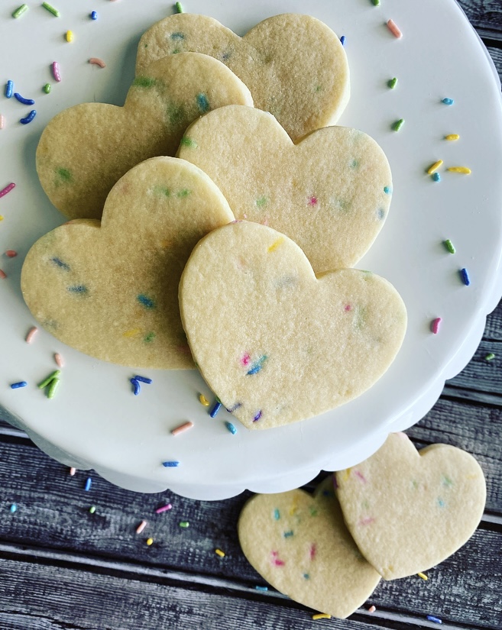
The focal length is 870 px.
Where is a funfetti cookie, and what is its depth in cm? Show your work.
Position in the image: (283, 327)
Opposite edges: (181, 282), (384, 369)
Span in the image = sqrt((384 - 181)^2 + (369 - 282)^2) = 221 px
Physical span: about 7.2 cm
Distance from the camera = focal length * physical span / span in the image = 870 * 7.2 / 221 = 28.3 cm
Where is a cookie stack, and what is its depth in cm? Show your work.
Position in the image: (189, 209)
Opposite edges: (159, 23), (287, 420)
Span in the image = sqrt((287 - 159)^2 + (420 - 23)^2) = 417 px
Physical span: about 13.7 cm
Distance from the camera = focal length * physical span / span in the image = 870 * 13.7 / 417 = 28.6 cm
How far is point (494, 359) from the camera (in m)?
0.361
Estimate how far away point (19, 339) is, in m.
0.298
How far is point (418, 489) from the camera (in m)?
0.341
